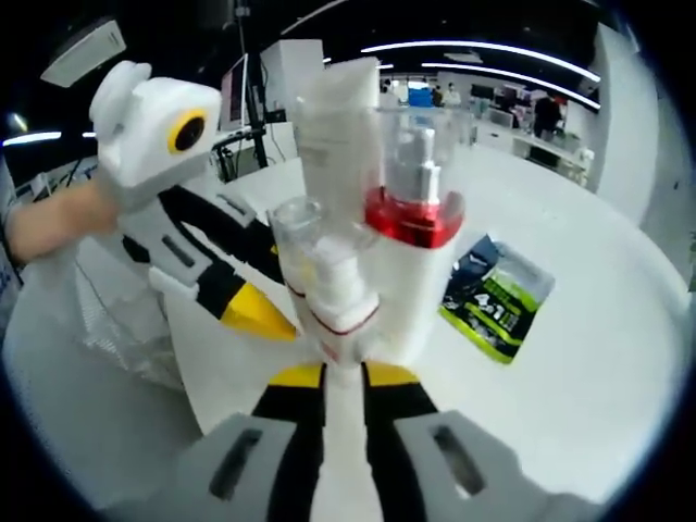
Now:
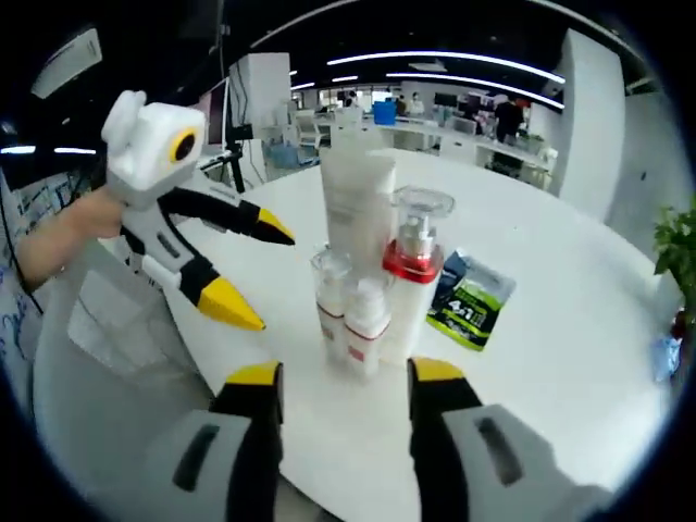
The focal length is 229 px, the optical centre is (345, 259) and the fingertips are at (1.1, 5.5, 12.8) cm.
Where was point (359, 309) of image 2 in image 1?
[323, 285]
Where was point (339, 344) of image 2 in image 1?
[314, 337]
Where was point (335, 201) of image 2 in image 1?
[306, 134]
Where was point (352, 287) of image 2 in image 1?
[308, 248]
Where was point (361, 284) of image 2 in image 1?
[322, 243]
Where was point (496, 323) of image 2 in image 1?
[530, 328]
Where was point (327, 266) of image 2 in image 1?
[285, 218]
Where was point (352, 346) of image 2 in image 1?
[324, 341]
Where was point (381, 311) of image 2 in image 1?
[358, 290]
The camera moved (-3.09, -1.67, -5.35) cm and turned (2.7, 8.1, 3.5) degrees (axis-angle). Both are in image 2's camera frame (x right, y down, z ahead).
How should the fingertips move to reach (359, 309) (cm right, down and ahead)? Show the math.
Match in image 1: (323, 285)
Lens distortion: small
With the camera's turn undone = (323, 285) rotated by (-2.7, -8.1, -3.5) degrees = (291, 299)
Parallax in x = 291 − 359 = -68 px
Pixels from centre = 291 − 345 = -54 px
Depth = (focal length × move right − pixels from centre × move ahead) / parallax = (229 × (-3.09) − (-54) × (-5.35)) / (-68) = (-707.61 − 288.9) / (-68) = -996.51 / (-68) = 14.7 cm
Right of the camera = (x − centre x) × depth / focal length = (359 − 345) × 14.7 / 229 = 0.9 cm
Down from the camera = (y − centre y) × depth / focal length = (309 − 259) × 14.7 / 229 = 3.2 cm
Offset = (right, down, depth) − fingertips = (0.9, 3.2, 14.7) − (1.1, 5.5, 12.8) = (-0.2, -2.3, 1.9) cm
If I closed now, would that point be between the fingertips? no
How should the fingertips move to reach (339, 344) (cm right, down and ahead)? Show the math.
Match in image 1: (314, 337)
Lens distortion: small
With the camera's turn undone = (314, 337) rotated by (-2.7, -8.1, -3.5) degrees = (285, 355)
Parallax in x = 285 − 339 = -54 px
Pixels from centre = 285 − 345 = -60 px
Depth = (focal length × move right − pixels from centre × move ahead) / parallax = (229 × (-3.09) − (-60) × (-5.35)) / (-54) = (-707.61 − 321) / (-54) = -1028.61 / (-54) = 19.0 cm
Right of the camera ≈ -0.5 cm
Down from the camera ≈ 7.4 cm
Offset = (right, down, depth) − fingertips = (-0.5, 7.4, 19.0) − (1.1, 5.5, 12.8) = (-1.6, 1.9, 6.2) cm
If I closed now, would that point be between the fingertips? no
